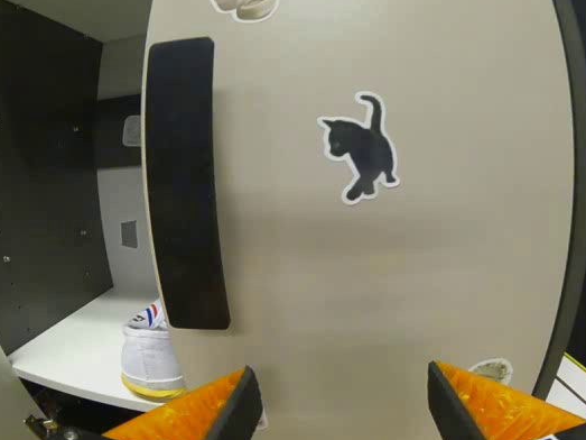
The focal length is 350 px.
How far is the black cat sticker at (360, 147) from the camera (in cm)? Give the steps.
True span ≈ 3.7 cm
Endpoints: (327, 155), (392, 140)
Span in pixels = √((392 − 327)² + (155 − 140)²) = 67 px
Distance from the camera = focal length × true span ÷ span in pixels = 350 × 3.7 ÷ 67 = 19.3 cm
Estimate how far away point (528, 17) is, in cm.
18.3
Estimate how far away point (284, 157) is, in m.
0.189
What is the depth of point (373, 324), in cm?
20.7
